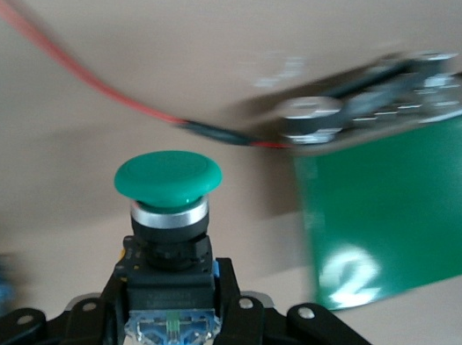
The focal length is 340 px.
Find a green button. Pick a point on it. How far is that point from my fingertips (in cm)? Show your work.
Where the fingertips would meet: at (175, 276), depth ≈ 16.4 cm
Green button: at (164, 179), depth ≈ 12.0 cm
Ahead = object depth - fingertip depth = 12.0 - 16.4 = -4.4 cm
Right of the fingertips ≈ -0.1 cm
Down from the fingertips ≈ -5.1 cm
Total distance = √(ahead² + right² + down²) = √((-4.4)² + (-0.1)² + (-5.1)²) = 6.7 cm
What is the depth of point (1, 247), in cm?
28.0
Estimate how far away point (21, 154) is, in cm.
24.7
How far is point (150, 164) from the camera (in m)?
0.132
